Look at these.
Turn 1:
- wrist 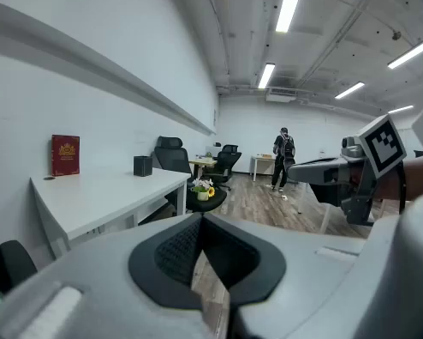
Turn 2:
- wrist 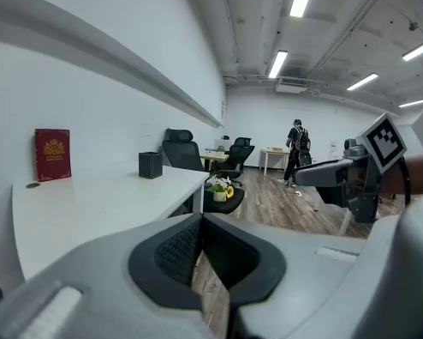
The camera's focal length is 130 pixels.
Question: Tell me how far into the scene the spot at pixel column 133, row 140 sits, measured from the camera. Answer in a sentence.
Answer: The camera is separated from the spot at pixel column 133, row 140 by 0.871 metres.

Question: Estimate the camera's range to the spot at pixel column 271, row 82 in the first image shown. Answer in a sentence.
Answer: The spot at pixel column 271, row 82 in the first image shown sits 3.596 metres from the camera.

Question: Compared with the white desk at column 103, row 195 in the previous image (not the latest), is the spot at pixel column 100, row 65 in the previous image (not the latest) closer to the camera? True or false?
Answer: false

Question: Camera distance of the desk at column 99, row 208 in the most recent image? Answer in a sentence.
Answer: Relative to the camera, the desk at column 99, row 208 in the most recent image sits at a depth of 0.281 metres.

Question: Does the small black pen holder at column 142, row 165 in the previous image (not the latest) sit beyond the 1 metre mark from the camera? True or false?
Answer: false

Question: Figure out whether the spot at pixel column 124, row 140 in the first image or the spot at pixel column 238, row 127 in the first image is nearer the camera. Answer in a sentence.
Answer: Between the spot at pixel column 238, row 127 in the first image and the spot at pixel column 124, row 140 in the first image, the one more in the foreground is the spot at pixel column 124, row 140 in the first image.

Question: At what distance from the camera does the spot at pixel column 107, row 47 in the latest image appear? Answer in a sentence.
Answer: The depth of the spot at pixel column 107, row 47 in the latest image is 0.399 metres.

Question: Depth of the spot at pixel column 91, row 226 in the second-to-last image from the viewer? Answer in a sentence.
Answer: The depth of the spot at pixel column 91, row 226 in the second-to-last image is 0.243 metres.

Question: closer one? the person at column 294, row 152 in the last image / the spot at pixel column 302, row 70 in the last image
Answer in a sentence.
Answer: Comparing the person at column 294, row 152 in the last image with the spot at pixel column 302, row 70 in the last image, the nearer to the camera is the person at column 294, row 152 in the last image.

